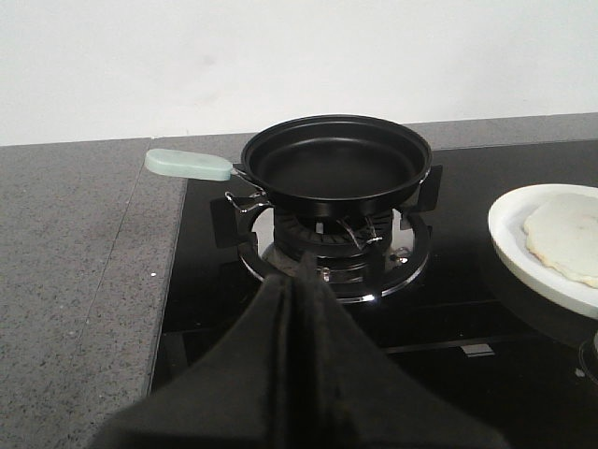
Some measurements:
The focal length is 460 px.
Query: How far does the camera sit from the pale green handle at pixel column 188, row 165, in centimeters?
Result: around 33.7 centimeters
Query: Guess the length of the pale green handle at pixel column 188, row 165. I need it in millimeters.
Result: around 64 millimeters
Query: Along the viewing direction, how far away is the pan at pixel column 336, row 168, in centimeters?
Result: around 43.5 centimeters
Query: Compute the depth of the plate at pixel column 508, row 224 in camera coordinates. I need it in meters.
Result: around 0.436 meters
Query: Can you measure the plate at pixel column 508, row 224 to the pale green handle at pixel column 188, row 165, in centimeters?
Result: around 30.0 centimeters
